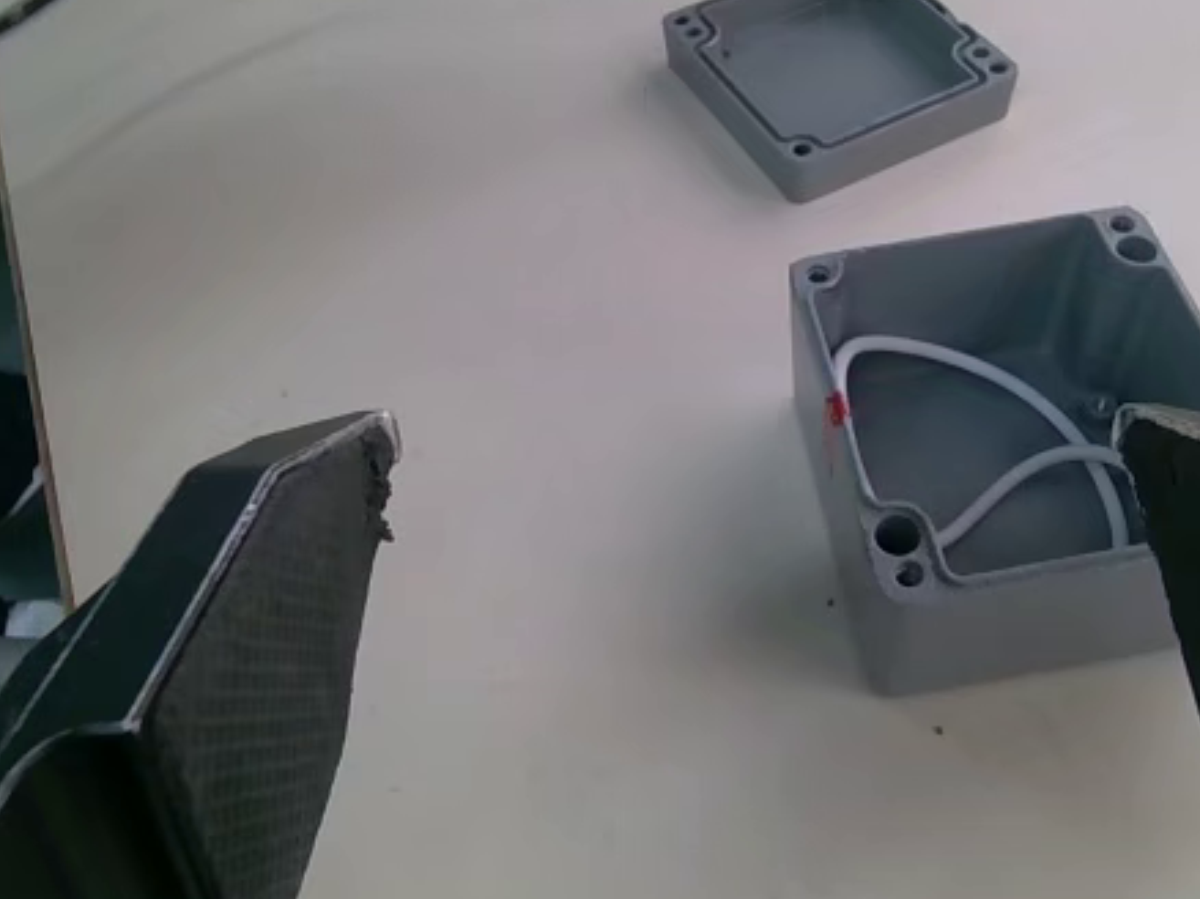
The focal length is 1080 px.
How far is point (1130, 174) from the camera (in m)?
0.275
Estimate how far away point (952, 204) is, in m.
0.275
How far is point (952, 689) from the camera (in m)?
0.196
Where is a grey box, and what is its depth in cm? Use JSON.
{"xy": [834, 67], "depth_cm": 30.9}
